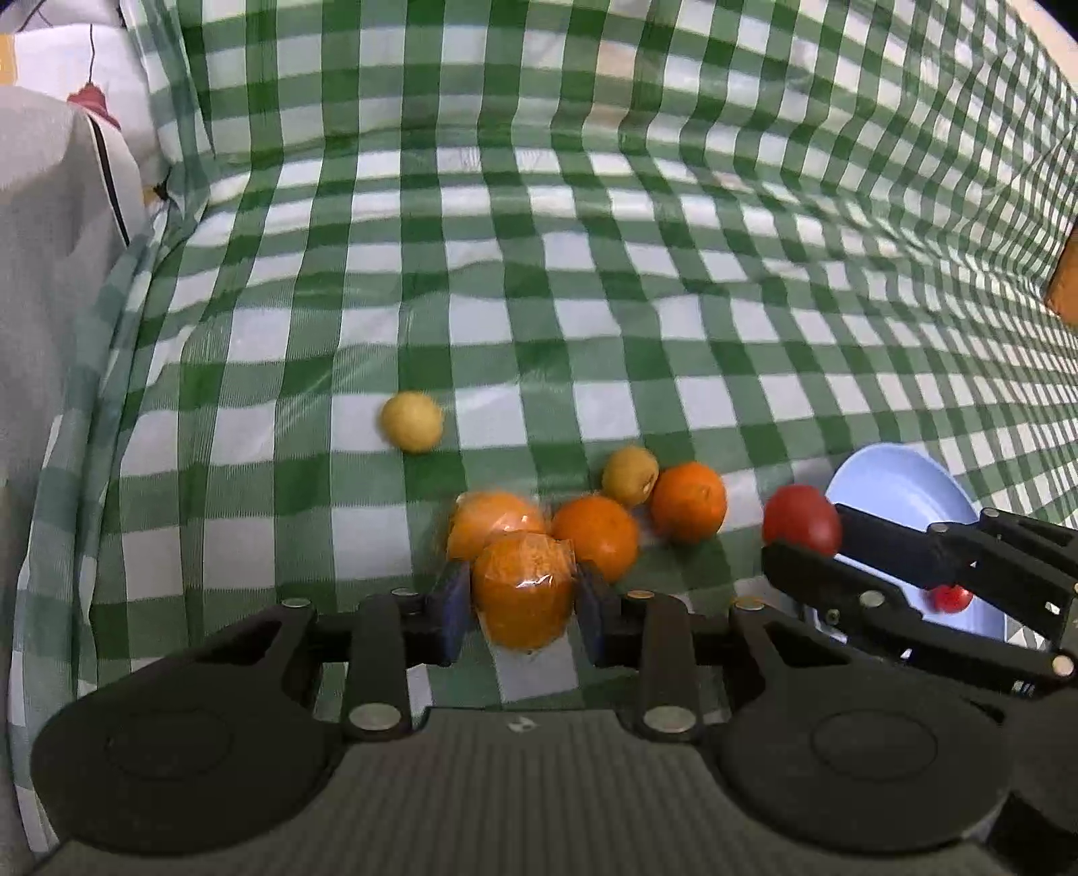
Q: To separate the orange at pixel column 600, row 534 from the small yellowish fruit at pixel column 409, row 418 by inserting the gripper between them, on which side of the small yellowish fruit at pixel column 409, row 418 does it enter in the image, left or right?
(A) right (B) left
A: (A)
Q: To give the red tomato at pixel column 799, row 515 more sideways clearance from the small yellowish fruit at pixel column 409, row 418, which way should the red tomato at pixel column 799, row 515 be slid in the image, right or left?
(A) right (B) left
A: (A)
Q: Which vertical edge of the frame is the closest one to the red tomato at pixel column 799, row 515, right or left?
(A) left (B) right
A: (B)
